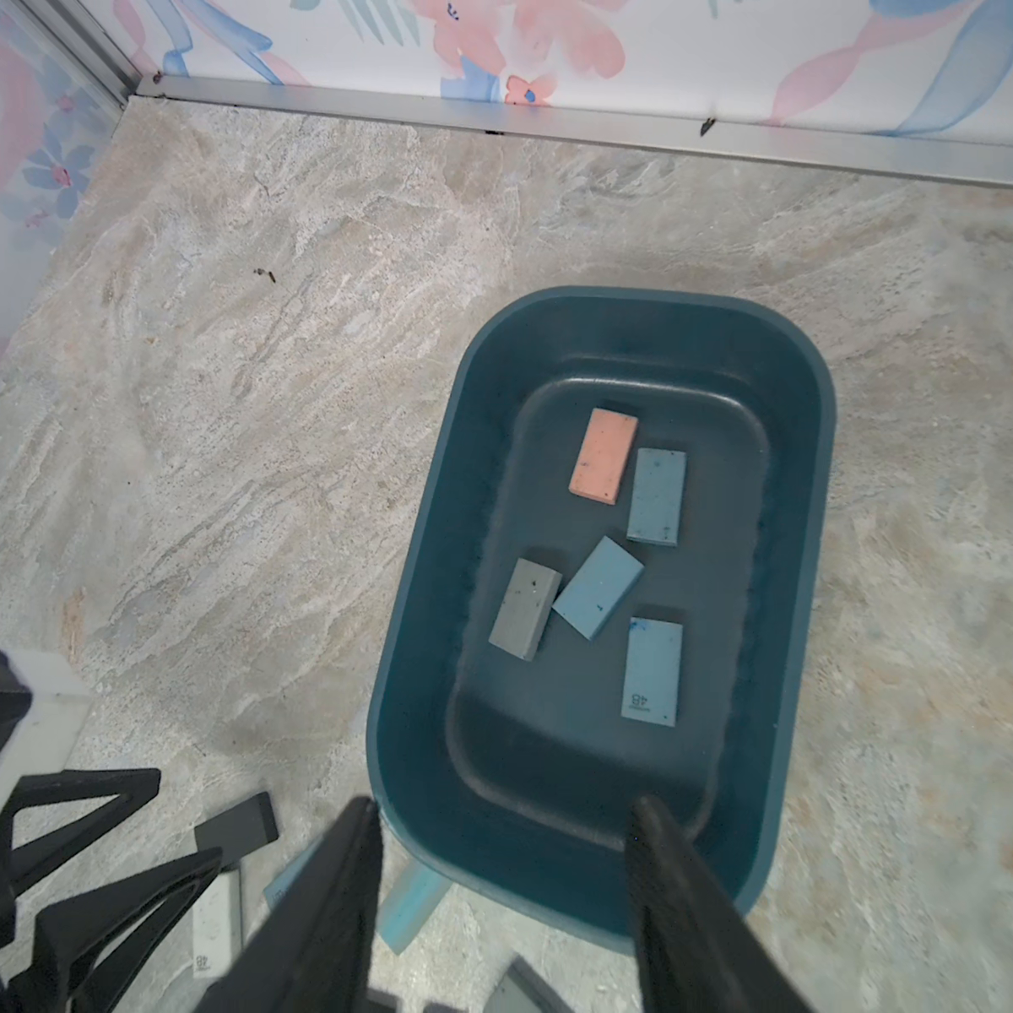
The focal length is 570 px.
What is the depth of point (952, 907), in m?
0.23
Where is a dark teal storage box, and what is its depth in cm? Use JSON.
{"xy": [513, 765], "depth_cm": 28.5}
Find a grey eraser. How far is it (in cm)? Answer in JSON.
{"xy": [530, 593], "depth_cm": 29.1}
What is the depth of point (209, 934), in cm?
30.1
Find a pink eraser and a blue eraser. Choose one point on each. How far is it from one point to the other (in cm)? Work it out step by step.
Pink eraser: pixel (609, 434), depth ≈ 30.1 cm
Blue eraser: pixel (609, 571), depth ≈ 28.4 cm
Gap in the image plane ≈ 6.6 cm
Depth gap = 30.1 − 28.4 = 1.7 cm
Total distance = √(gap in the image plane² + depth gap²) = √(6.6² + 1.7²) = 6.8 cm
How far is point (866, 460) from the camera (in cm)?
27.8
